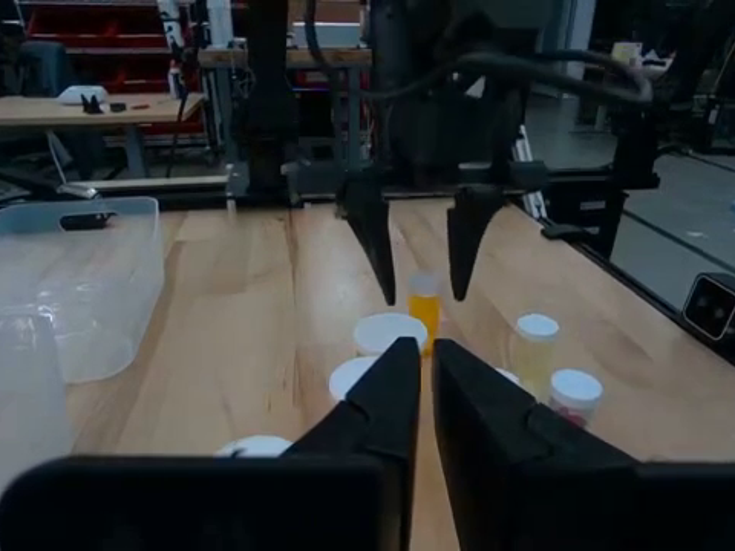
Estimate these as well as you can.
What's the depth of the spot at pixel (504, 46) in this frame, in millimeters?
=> 275 millimeters
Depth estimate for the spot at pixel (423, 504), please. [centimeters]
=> 27 centimeters
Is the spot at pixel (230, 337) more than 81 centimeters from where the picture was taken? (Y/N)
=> N
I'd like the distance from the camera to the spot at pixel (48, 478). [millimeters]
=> 35 millimeters
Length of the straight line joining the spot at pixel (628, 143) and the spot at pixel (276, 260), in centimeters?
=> 57 centimeters
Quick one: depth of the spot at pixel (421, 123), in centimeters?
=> 30 centimeters
